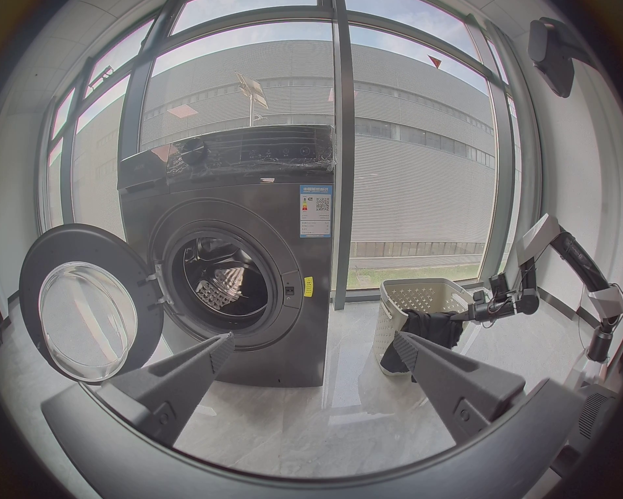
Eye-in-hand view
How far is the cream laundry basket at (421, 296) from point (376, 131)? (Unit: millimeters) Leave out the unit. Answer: 925
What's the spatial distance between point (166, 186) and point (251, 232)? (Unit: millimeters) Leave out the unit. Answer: 243
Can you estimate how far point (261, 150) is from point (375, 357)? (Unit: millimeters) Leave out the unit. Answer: 901
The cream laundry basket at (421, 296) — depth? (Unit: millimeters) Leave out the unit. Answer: 719
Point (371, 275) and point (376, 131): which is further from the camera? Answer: point (371, 275)
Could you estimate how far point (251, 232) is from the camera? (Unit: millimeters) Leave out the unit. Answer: 367
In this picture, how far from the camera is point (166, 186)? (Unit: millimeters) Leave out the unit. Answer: 308
